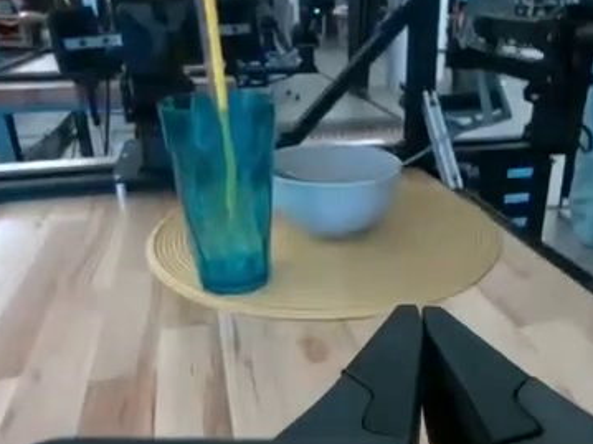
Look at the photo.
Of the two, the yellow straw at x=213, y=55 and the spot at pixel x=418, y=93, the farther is the spot at pixel x=418, y=93.
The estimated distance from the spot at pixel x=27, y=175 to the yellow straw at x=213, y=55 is 502 mm.
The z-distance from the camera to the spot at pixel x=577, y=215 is 1937 mm.
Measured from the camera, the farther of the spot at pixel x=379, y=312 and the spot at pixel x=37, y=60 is the spot at pixel x=37, y=60.
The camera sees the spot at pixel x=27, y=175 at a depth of 777 mm.
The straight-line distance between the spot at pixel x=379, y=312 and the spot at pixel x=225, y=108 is 201 mm.
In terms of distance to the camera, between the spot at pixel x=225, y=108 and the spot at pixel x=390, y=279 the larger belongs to the spot at pixel x=390, y=279.
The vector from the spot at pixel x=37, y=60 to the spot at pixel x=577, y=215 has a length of 2035 mm.
